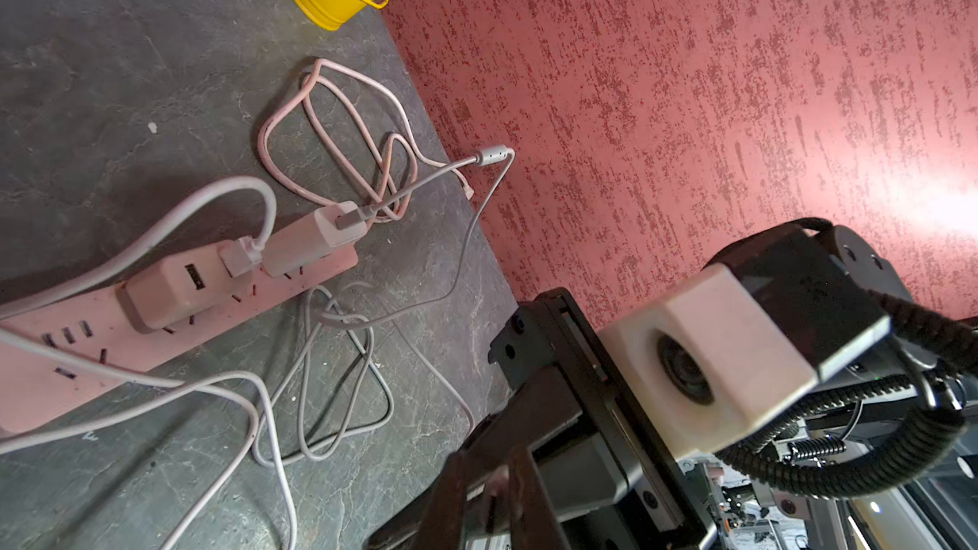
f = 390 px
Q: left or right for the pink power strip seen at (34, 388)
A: Left.
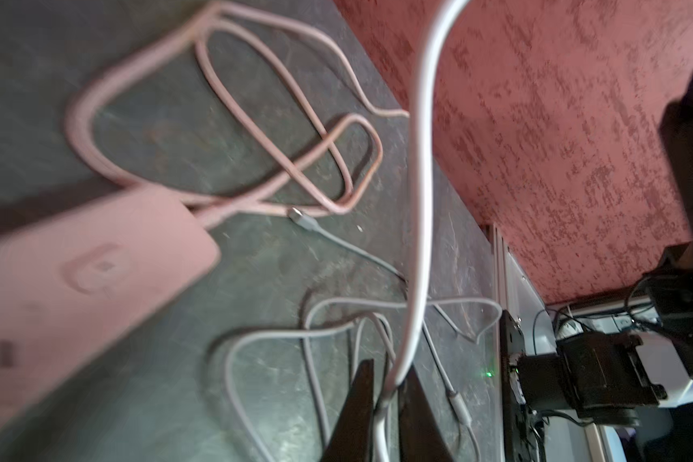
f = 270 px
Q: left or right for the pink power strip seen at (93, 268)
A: Left.
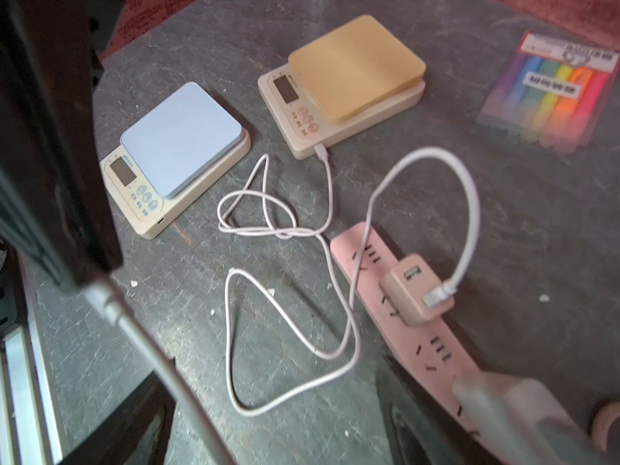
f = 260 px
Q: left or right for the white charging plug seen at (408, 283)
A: Right.
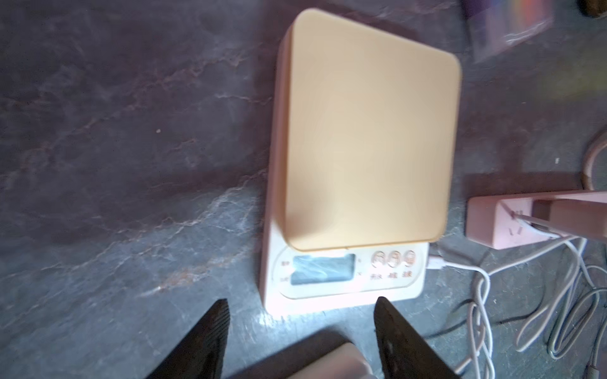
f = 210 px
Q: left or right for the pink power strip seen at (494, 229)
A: Right.
